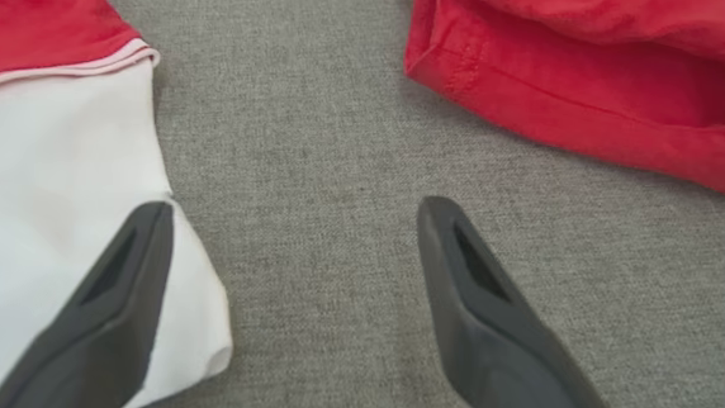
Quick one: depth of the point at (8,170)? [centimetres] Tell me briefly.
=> Its depth is about 16.6 centimeters.
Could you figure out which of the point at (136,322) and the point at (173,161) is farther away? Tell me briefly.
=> The farther one is the point at (173,161).
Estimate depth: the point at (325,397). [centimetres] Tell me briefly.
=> Roughly 14.4 centimeters from the viewpoint.
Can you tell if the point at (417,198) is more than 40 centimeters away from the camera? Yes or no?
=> No.
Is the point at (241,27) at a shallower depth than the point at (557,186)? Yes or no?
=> No.
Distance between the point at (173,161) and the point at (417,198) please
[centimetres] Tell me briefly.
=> Looks like 7.3 centimeters.
